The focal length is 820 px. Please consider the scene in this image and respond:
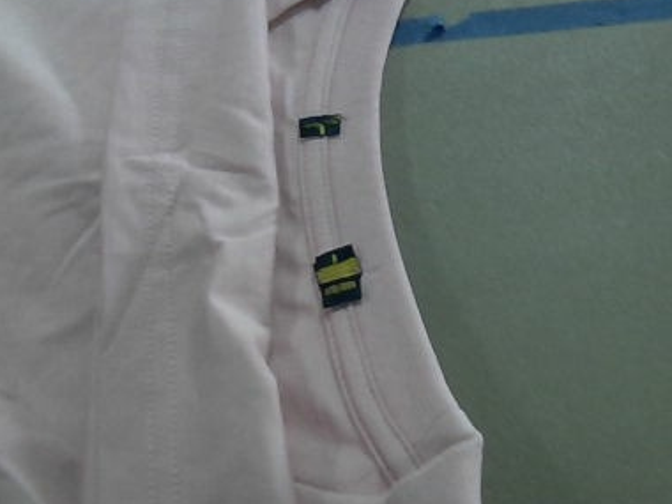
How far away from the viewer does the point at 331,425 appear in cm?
19.3

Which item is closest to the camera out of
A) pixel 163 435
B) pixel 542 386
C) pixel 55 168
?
pixel 163 435

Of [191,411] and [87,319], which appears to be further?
[87,319]

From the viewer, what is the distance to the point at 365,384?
19.6cm

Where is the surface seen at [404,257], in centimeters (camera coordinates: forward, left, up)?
(22.5, -1.9, -0.1)

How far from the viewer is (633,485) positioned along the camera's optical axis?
196mm

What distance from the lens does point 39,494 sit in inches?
7.88

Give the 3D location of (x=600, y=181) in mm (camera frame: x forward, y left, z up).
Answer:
(230, -75, 20)

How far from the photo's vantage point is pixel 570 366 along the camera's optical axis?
20.9 centimetres

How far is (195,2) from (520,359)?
139mm

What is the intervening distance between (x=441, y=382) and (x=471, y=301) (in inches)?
1.31

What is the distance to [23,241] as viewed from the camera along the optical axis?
235 mm

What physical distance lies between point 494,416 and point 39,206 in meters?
0.140

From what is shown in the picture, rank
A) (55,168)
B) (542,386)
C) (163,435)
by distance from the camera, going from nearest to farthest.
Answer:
(163,435)
(542,386)
(55,168)

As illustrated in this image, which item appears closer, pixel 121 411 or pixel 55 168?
pixel 121 411

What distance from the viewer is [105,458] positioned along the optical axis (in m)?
0.185

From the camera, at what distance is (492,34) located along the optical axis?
253 millimetres

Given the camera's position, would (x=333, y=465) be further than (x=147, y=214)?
No

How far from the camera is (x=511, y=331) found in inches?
8.44

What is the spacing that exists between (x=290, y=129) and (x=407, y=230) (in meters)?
0.044

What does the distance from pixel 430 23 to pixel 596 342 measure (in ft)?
0.366

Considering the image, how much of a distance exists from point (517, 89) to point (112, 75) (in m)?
0.121

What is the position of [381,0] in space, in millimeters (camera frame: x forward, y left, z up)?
(256, -14, 78)
